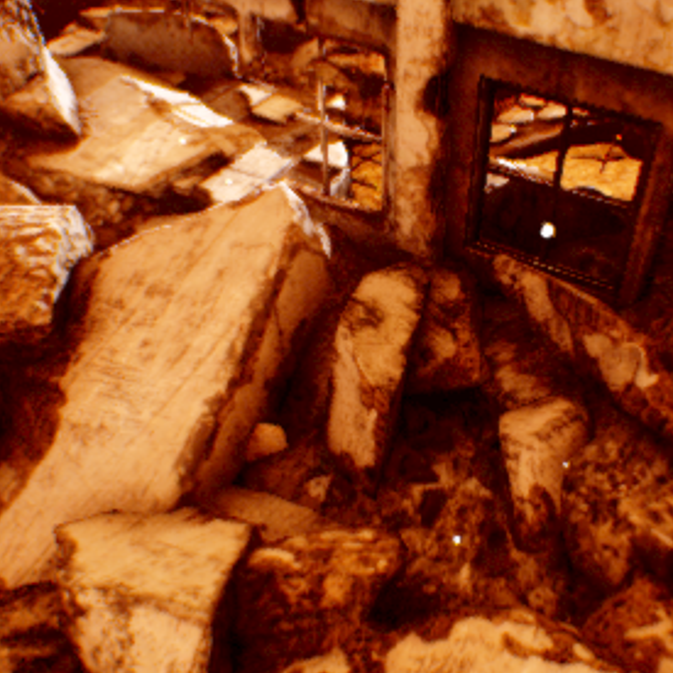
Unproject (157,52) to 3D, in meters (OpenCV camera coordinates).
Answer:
(-2.17, -3.58, 10.17)

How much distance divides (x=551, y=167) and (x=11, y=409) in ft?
19.8

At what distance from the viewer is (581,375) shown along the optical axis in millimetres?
5555

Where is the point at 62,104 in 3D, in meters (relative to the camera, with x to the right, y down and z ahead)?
(-2.84, -2.49, 8.77)

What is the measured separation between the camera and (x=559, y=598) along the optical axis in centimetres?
489

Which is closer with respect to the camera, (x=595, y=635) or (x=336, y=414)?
(x=595, y=635)

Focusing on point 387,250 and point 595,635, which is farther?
point 387,250

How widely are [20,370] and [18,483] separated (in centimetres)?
88

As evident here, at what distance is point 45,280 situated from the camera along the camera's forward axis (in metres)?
6.38

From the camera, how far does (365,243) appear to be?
7176 millimetres

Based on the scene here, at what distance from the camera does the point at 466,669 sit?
155 inches

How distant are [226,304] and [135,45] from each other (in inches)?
222

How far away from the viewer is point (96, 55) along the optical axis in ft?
35.9

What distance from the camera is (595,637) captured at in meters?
4.37

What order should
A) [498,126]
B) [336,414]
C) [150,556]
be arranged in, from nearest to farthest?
[150,556] < [336,414] < [498,126]

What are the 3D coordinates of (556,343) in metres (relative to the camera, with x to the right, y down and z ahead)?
(1.70, 0.05, 5.80)

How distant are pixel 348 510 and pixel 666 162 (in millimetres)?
3302

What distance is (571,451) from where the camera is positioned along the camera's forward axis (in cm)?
522

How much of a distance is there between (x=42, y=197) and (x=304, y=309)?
3710mm

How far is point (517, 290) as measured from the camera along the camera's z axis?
20.5 feet

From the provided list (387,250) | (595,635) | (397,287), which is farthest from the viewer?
(387,250)

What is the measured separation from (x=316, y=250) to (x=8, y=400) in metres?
2.63

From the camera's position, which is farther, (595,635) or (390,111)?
(390,111)
